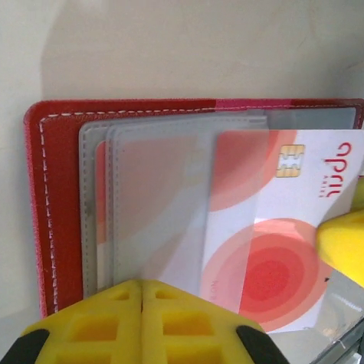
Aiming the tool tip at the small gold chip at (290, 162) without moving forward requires 49 mm right and 35 mm up.
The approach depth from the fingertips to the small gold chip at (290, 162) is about 24 mm.
